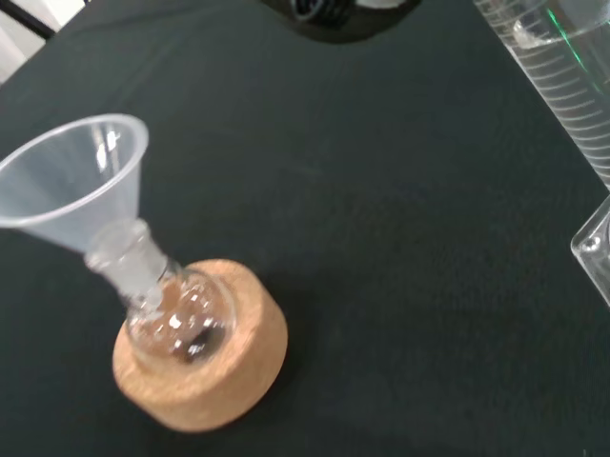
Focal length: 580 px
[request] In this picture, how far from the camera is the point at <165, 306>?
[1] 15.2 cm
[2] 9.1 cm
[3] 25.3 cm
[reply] [3] 25.3 cm
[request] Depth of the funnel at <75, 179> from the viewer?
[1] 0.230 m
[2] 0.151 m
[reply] [1] 0.230 m
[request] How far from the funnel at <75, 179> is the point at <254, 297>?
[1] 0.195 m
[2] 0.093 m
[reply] [2] 0.093 m
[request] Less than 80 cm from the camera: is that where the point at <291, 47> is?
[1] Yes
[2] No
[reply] [1] Yes
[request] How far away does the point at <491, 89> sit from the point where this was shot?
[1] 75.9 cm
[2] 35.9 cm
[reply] [2] 35.9 cm
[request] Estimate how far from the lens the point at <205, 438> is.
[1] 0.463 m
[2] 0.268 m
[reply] [2] 0.268 m
